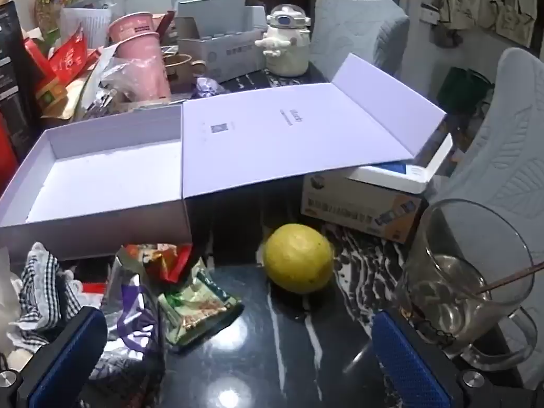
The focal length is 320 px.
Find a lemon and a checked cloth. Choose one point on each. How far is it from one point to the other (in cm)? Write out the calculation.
Lemon: pixel (297, 257), depth: about 23.7 cm
Checked cloth: pixel (42, 291), depth: about 19.9 cm
Gap in the image plane: about 18.8 cm
Depth gap = 23.7 - 19.9 = 3.8 cm
Straight-line distance = sqrt(gap in the image plane^2 + depth gap^2) = sqrt(18.8^2 + 3.8^2) = 19.2 cm
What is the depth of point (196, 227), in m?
0.336
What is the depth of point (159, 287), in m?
0.278
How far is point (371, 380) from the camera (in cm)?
20.4
